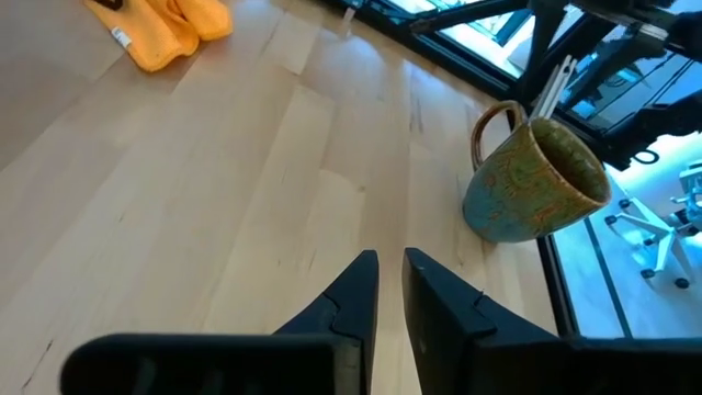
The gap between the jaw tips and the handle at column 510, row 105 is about 13in.
